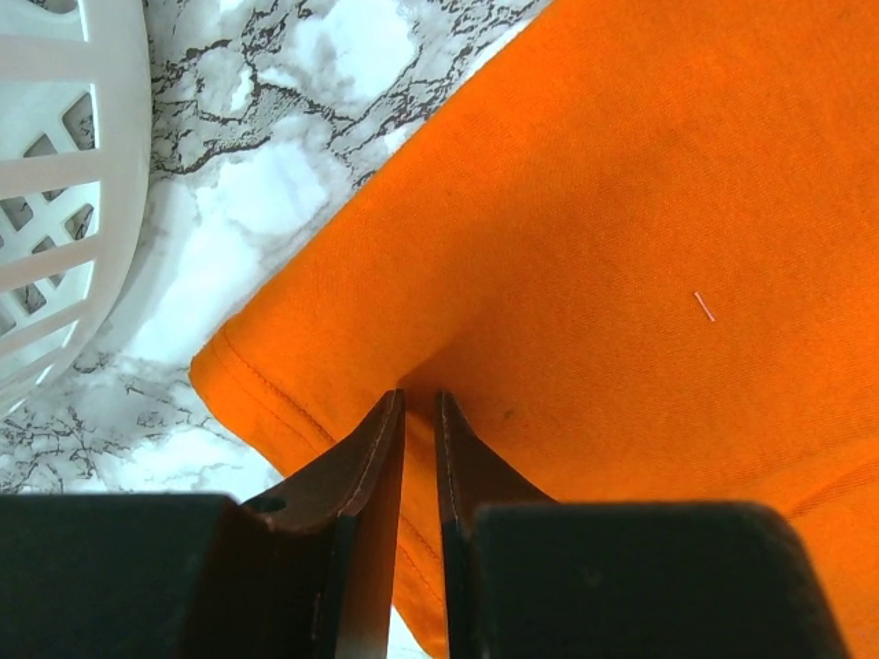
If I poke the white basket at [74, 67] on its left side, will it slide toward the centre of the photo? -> Yes.
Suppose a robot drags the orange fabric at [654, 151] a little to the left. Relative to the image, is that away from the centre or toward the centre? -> Toward the centre.
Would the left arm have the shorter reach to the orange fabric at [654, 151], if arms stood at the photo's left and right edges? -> No.
